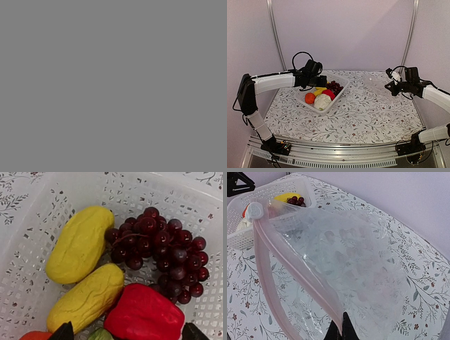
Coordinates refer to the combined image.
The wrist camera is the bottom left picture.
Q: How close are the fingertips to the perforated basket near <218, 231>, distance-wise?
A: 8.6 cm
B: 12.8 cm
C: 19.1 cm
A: C
